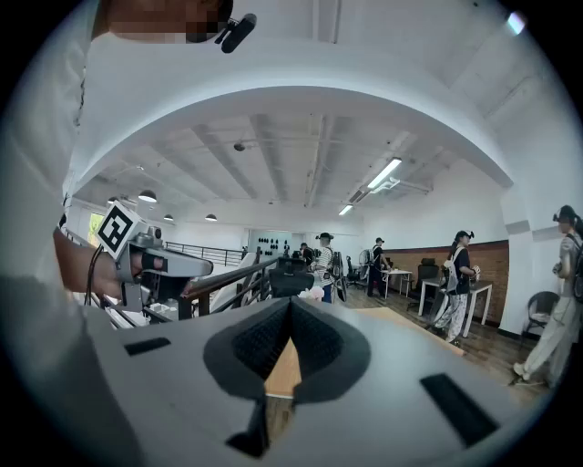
What's the depth to point 285,205, in feet? Number only.
19.1

What's the depth to point 292,152, in feet? Number only.
10.4

What's the depth to point 317,150, in feet? Number only.
8.8

What's the depth to point 202,171, in feet? Number only.
13.3

What's the depth to point 409,279, in feet? Number only.
10.2

What's the depth to point 236,168, in feet? Number only.
13.3

What is the distance between point 292,152 and point 393,260, measured point to point, in feet? Number only.
15.0

What's the depth to point 393,260, in feet? Number only.
13.0

